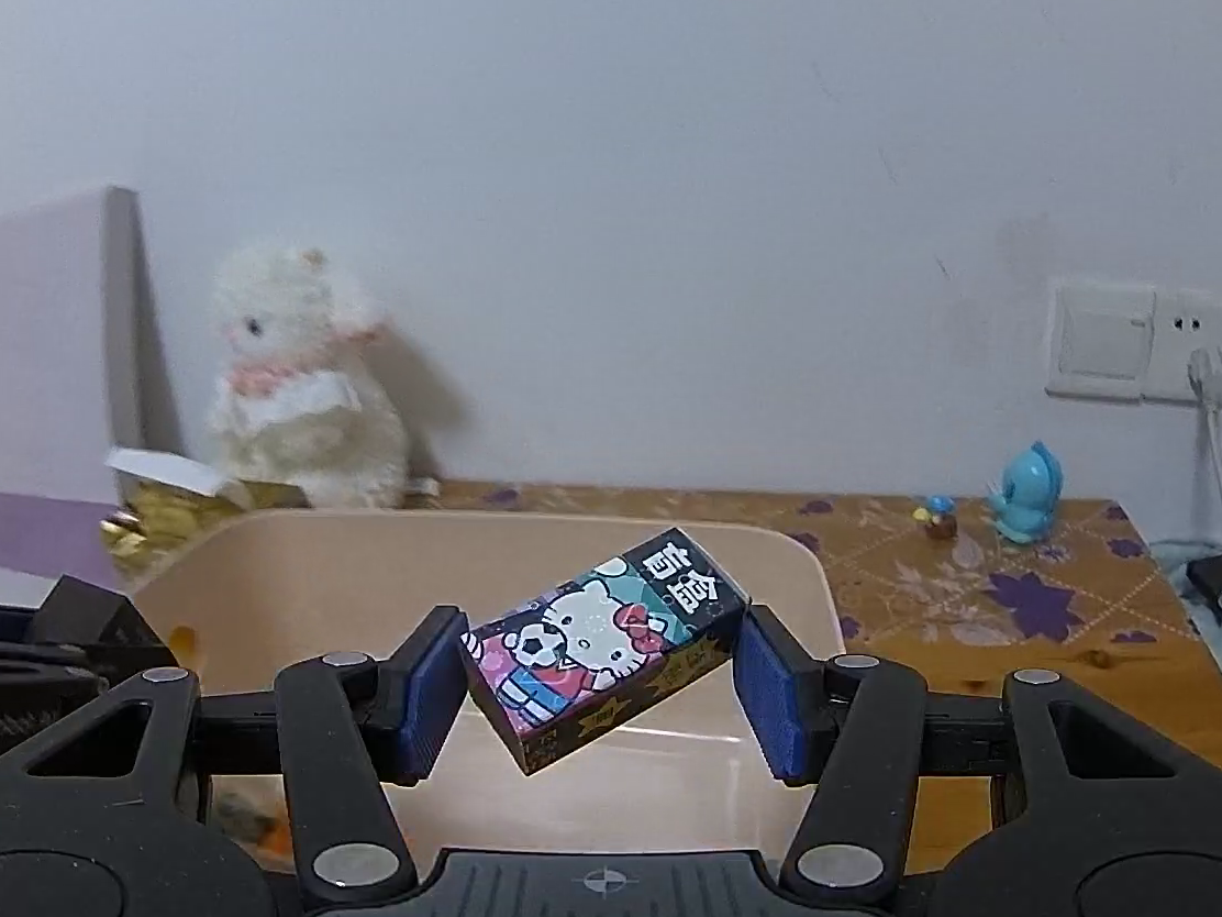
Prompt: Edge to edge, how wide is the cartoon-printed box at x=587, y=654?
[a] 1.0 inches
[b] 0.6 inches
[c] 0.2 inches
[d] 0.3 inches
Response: [a]

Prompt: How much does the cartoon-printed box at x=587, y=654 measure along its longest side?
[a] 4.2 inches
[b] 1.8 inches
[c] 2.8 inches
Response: [b]

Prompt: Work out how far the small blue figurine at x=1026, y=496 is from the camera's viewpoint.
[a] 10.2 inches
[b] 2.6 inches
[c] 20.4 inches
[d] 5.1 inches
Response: [c]

